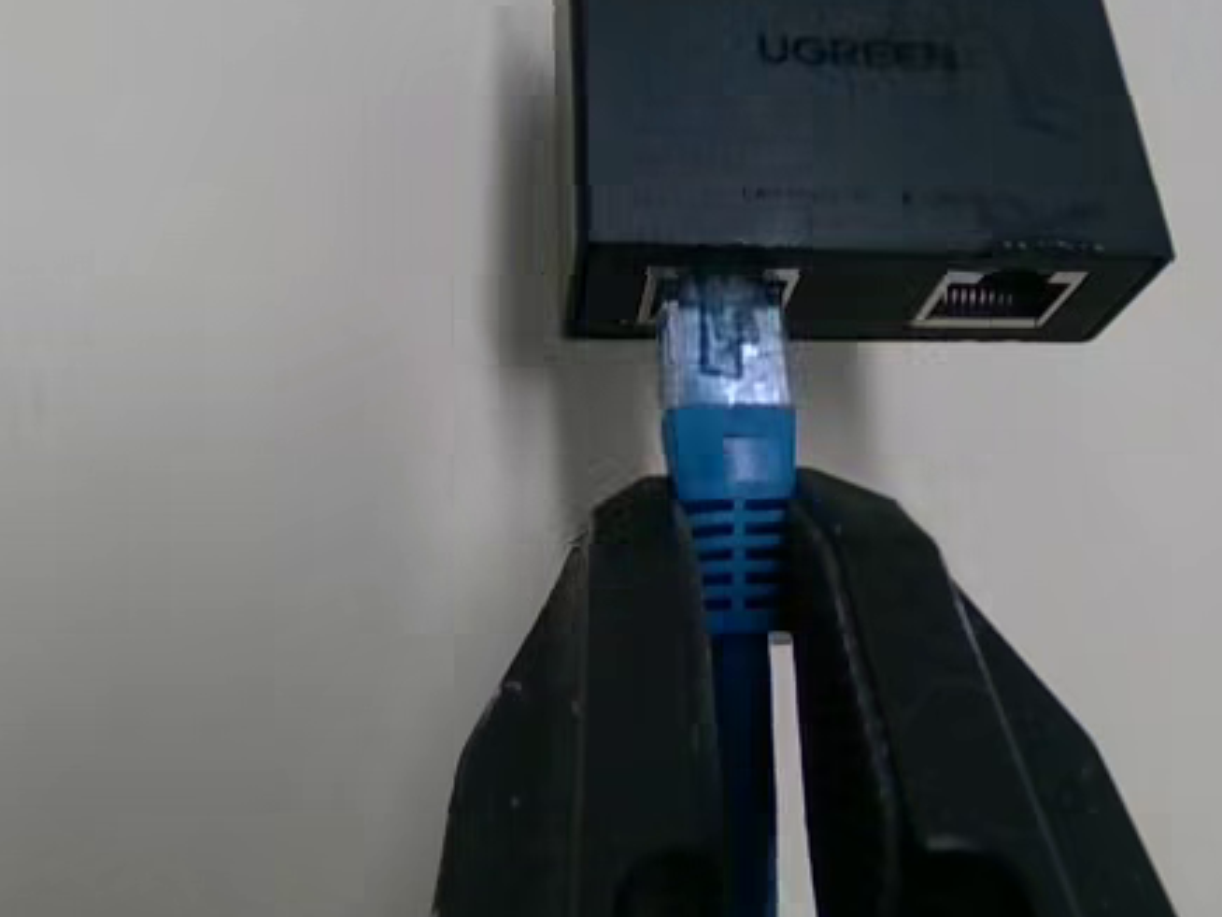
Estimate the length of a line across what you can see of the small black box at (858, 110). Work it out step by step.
Physical span ≈ 5.5 cm
Edges: (560, 107), (1132, 114)
Span in pixels = √((1132 − 560)² + (114 − 107)²) = 572 px
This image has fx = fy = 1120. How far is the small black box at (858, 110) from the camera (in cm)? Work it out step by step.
Depth = focal length × physical span ÷ span in pixels = 1120 × 5.5 ÷ 572 = 10.8 cm
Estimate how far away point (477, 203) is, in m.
0.143
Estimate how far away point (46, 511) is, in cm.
11.1
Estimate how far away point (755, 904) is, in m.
0.087
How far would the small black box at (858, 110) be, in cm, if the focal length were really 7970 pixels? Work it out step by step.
Depth = focal length × physical span ÷ span in pixels = 7970 × 5.5 ÷ 572 = 76.6 cm
